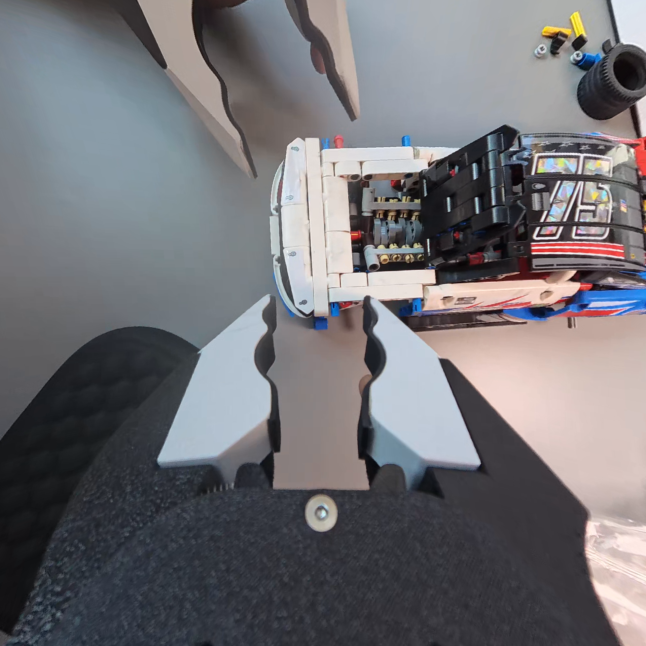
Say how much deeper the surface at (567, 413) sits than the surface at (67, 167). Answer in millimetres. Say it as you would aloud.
Thirty millimetres.
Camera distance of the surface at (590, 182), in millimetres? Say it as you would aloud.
One hundred forty-three millimetres.
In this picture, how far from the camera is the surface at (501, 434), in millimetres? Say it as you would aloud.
Sixty-eight millimetres.
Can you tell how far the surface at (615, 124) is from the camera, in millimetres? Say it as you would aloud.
Two hundred twenty-seven millimetres.
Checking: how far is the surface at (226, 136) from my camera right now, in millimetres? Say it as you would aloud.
One hundred fifty-seven millimetres.
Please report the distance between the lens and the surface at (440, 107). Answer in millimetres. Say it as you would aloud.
Two hundred eleven millimetres.
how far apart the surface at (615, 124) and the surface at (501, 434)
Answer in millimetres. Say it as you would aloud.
Three hundred twenty-two millimetres.
